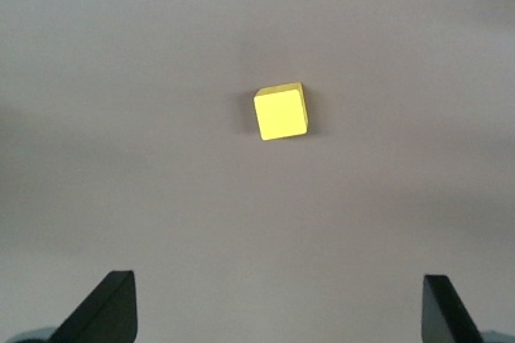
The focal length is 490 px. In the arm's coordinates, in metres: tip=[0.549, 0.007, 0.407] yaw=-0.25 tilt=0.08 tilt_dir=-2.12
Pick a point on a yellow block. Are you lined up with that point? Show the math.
Yellow block: at (280, 107)
Where the gripper would land: (311, 93)
Error right in the picture ≈ -0.031 m
Error up in the picture ≈ -0.007 m
Picture right, in the arm's axes = (cos(yaw), sin(yaw)) = (cos(-0.25), sin(-0.25)) = (0.969, -0.247)
Picture up, in the arm's axes = (-sin(yaw), cos(yaw)) = (0.247, 0.969)
Move = error right × picture right + error up × picture up = -0.031 × (0.969, -0.247) + (-0.007) × (0.247, 0.969) = (-0.032, 0.001) m
New position = tip + move = (0.549, 0.007) + (-0.032, 0.001) = (0.517, 0.008) m
Length of the move = √((-0.032)² + 0.001²) = 0.032 m
Lined up (within 0.02 m)? 0.032 ≥ 0.02, so no
